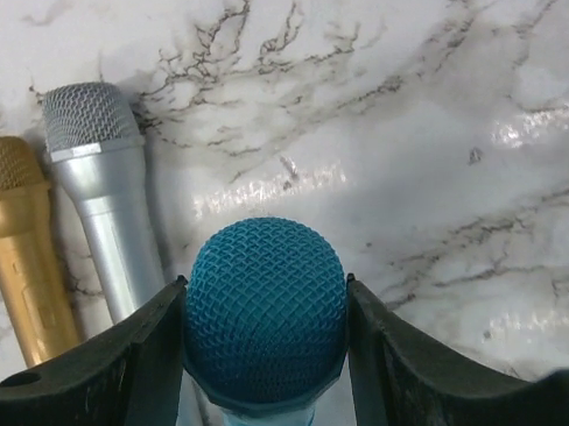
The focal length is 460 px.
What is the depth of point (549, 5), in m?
0.180
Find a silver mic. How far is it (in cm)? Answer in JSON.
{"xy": [93, 139], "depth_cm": 21.7}
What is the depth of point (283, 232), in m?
0.129
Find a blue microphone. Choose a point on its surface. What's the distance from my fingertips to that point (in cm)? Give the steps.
Where the fingertips would meet: pixel (268, 290), depth ≈ 14.9 cm
Blue microphone: pixel (265, 328), depth ≈ 11.7 cm
Ahead = object depth - fingertip depth = 11.7 - 14.9 = -3.2 cm
Right of the fingertips ≈ 0.0 cm
Down from the fingertips ≈ 0.6 cm
Distance = √(ahead² + right² + down²) = √((-3.2)² + 0.0² + 0.6²) = 3.3 cm
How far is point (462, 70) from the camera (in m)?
0.196
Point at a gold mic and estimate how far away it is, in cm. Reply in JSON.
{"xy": [0, 185], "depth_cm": 24.7}
